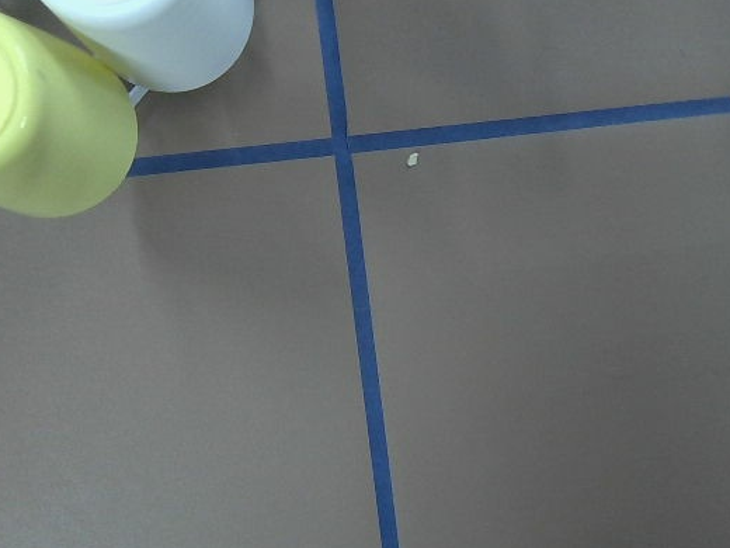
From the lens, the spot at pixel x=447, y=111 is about 36.8 cm away.
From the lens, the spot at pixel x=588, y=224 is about 37.6 cm away.
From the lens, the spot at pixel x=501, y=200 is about 37.3 cm away.
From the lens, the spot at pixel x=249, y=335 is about 36.7 cm away.
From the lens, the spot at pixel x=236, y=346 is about 36.7 cm away.
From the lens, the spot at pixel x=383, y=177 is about 36.8 cm away.
